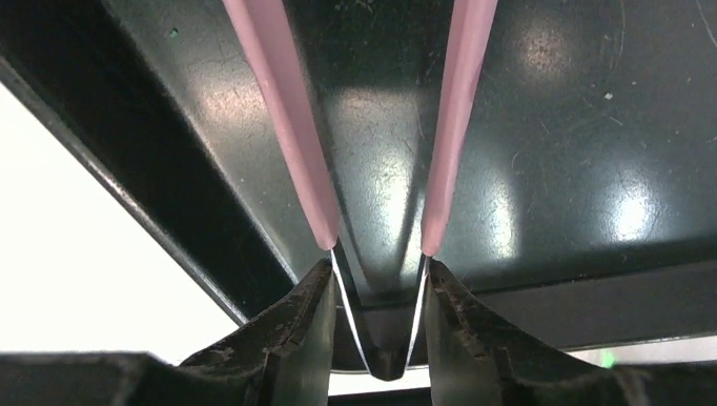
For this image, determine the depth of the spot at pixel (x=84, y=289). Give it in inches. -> I'd estimate 7.7 in.
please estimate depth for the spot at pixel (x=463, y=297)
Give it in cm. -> I'd estimate 10.6 cm.
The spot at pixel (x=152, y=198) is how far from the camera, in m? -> Approximately 0.126 m.
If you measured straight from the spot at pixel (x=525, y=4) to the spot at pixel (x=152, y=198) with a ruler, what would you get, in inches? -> Just about 4.2 in.
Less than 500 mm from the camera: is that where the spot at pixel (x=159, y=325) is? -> Yes.
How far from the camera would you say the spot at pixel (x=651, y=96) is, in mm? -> 119 mm.
